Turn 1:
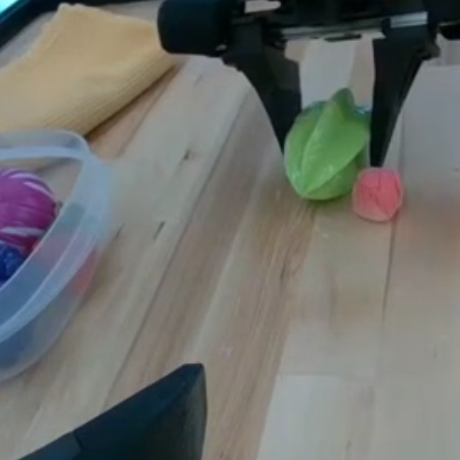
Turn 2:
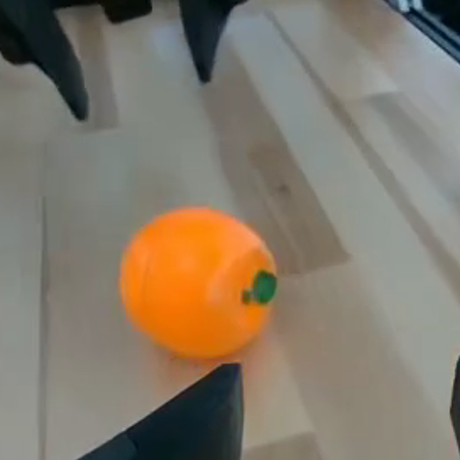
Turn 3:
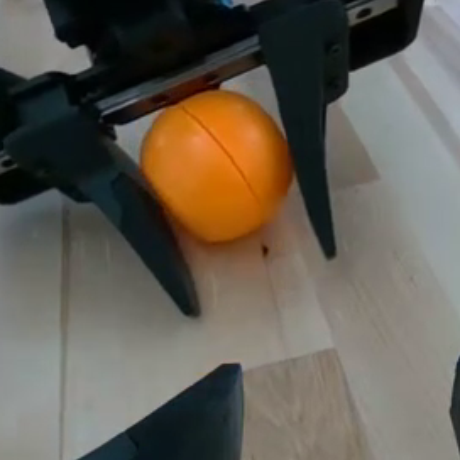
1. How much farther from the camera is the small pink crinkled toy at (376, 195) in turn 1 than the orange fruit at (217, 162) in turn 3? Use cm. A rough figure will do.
12 centimetres.
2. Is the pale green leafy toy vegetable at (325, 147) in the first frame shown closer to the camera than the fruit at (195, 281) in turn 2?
No.
